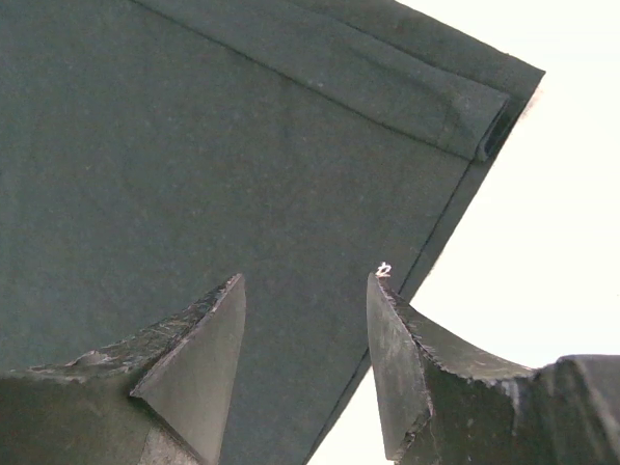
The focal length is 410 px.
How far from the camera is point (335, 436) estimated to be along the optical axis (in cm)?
27.4

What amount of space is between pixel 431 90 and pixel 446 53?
0.076 ft

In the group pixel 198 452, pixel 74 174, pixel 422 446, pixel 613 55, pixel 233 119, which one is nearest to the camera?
pixel 422 446

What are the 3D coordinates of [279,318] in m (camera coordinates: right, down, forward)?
(-0.020, 0.057, 0.275)

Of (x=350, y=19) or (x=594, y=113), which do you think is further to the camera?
(x=350, y=19)

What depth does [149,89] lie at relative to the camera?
0.925 ft

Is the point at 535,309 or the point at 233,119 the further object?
the point at 233,119

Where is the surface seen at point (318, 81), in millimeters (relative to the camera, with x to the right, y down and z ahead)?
(5, -92, 250)

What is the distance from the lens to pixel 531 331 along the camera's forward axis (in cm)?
23.4

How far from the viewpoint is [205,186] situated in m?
0.28

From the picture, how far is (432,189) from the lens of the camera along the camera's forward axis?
240 millimetres

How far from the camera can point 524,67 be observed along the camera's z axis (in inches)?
8.67

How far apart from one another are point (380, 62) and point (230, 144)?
10.8 cm

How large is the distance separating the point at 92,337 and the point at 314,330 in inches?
7.06

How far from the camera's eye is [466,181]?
0.770 feet

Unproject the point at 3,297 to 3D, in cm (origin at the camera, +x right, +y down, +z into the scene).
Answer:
(-25.2, 5.3, 33.8)

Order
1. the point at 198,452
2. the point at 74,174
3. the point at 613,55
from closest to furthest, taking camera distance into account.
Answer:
the point at 198,452, the point at 613,55, the point at 74,174

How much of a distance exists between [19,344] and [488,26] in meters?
0.41

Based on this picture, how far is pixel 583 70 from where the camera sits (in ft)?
0.70

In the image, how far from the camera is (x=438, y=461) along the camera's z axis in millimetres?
65

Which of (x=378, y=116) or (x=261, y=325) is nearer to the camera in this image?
(x=378, y=116)

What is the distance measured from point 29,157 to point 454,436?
1.182 ft

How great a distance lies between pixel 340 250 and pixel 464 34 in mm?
144
